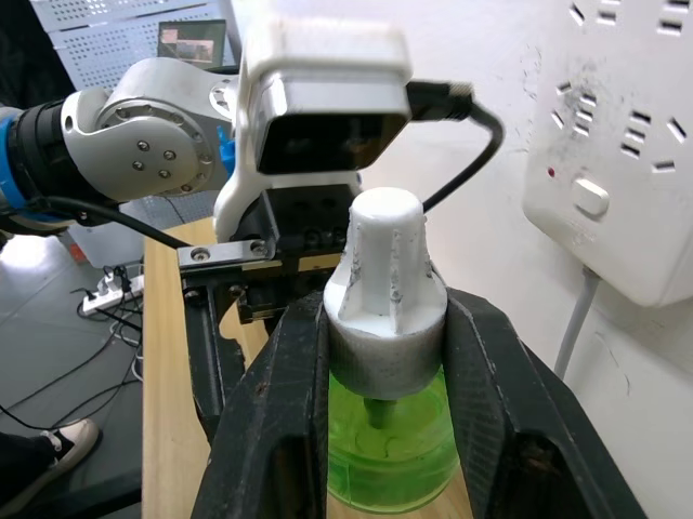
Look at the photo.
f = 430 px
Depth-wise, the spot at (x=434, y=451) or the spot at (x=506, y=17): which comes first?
The spot at (x=434, y=451)
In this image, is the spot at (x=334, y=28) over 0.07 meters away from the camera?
Yes
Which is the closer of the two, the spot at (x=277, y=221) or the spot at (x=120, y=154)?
The spot at (x=277, y=221)
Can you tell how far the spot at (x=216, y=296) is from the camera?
~0.143 meters
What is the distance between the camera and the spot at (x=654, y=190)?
~0.171 meters
